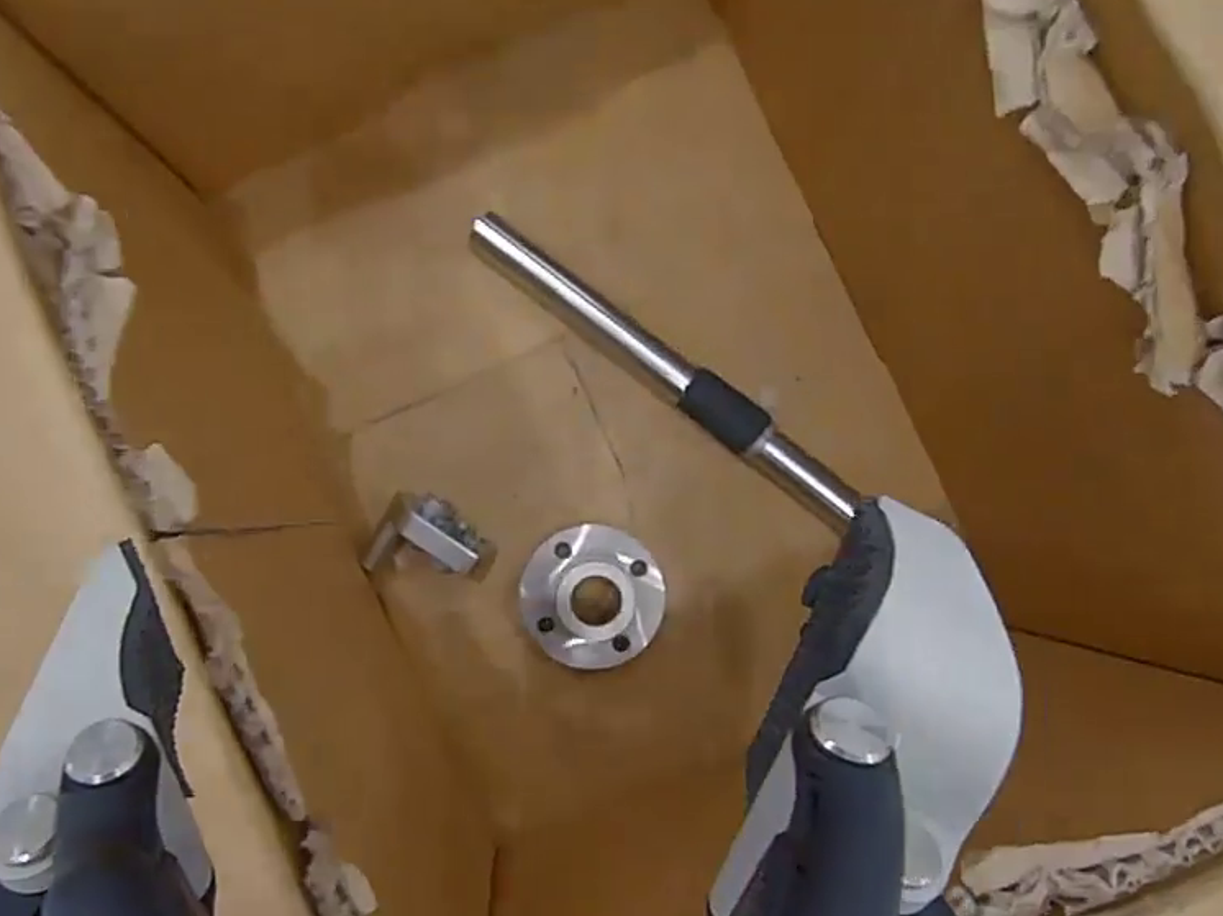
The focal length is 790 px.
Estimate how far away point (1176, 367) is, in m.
0.17
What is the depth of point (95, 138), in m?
0.22
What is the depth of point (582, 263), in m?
0.32
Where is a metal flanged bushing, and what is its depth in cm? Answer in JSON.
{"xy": [592, 589], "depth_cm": 29.7}
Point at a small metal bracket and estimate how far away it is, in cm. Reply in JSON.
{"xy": [425, 523], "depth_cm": 29.5}
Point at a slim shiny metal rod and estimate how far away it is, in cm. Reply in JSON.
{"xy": [499, 241], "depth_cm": 30.5}
